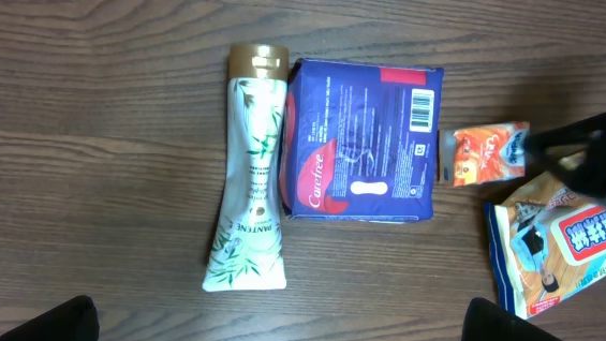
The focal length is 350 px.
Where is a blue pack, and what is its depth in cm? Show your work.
Pixel: (358, 148)
Edge pixels: (354, 218), (366, 64)
Size in the image = √((366 − 354)² + (218 − 64)²) = 154 px
Physical size ≈ 11.9 cm
Depth = focal length × physical size ÷ size in the image = 350 × 11.9 ÷ 154 = 27.0 cm
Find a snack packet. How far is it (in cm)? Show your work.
Pixel: (481, 149)
Edge pixels: (481, 125), (488, 181)
Size in the image = √((488 − 481)² + (181 − 125)²) = 56 px
Physical size ≈ 5.0 cm
Depth = focal length × physical size ÷ size in the image = 350 × 5.0 ÷ 56 = 31.2 cm
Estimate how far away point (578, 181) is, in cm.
24.3
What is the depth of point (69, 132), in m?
0.30
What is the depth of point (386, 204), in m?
0.28
